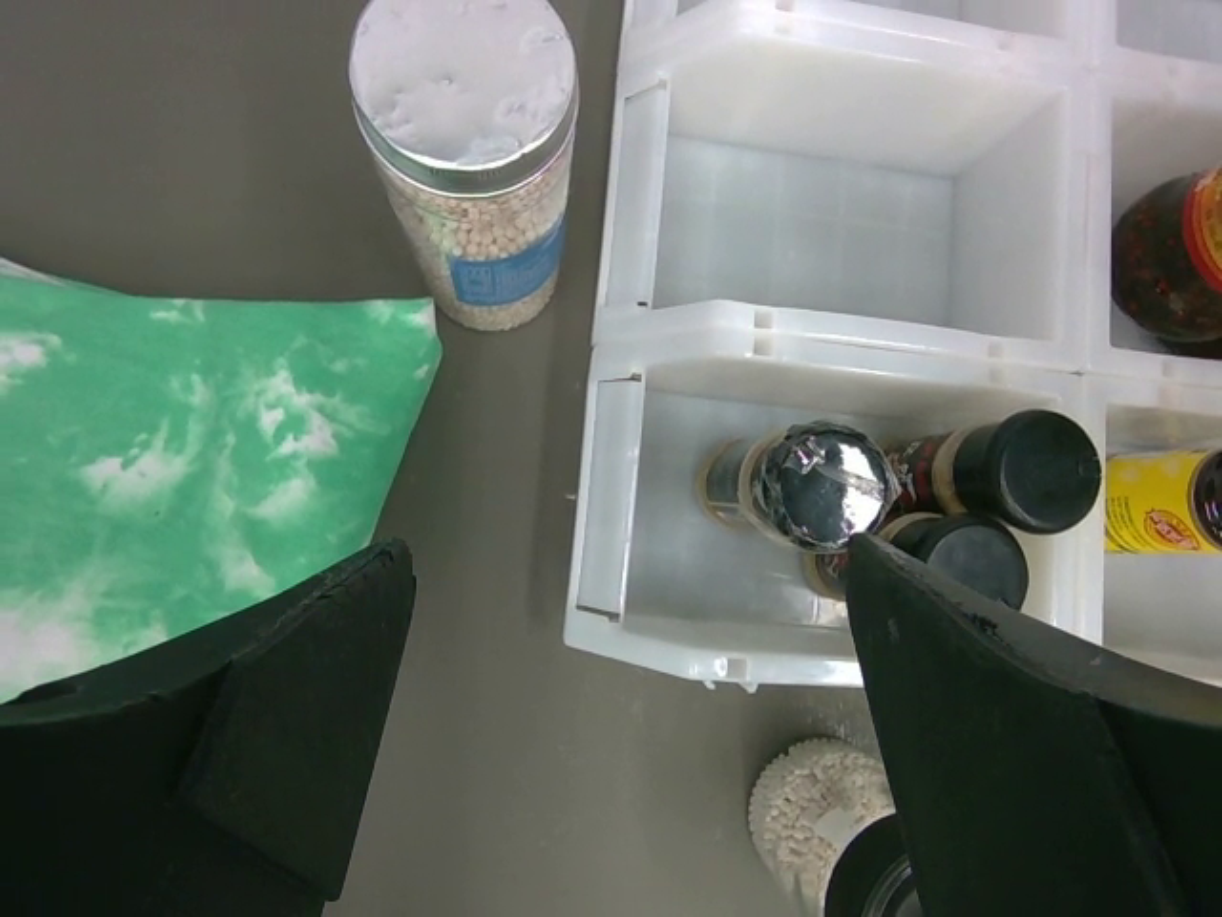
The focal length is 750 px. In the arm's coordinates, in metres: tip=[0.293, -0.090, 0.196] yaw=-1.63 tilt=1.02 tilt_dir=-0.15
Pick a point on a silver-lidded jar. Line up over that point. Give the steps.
Silver-lidded jar: at (464, 85)
Where the gripper would land: (577, 561)
Offset right in the image ≈ -0.037 m
Offset up in the image ≈ 0.115 m
Image right, in the arm's axes = (cos(yaw), sin(yaw)) = (cos(-1.63), sin(-1.63)) = (-0.059, -0.998)
Image up, in the arm's axes = (-sin(yaw), cos(yaw)) = (0.998, -0.059)
Move = offset right · image right + offset up · image up = -0.037 · (-0.059, -0.998) + 0.115 · (0.998, -0.059) = (0.117, 0.030) m
Goal = tip + move = (0.293, -0.090) + (0.117, 0.030) = (0.410, -0.060) m
Length of the move = √(0.117² + 0.030²) = 0.121 m
Lined up before moving (within 0.02 m)? 0.121 ≥ 0.02, so no
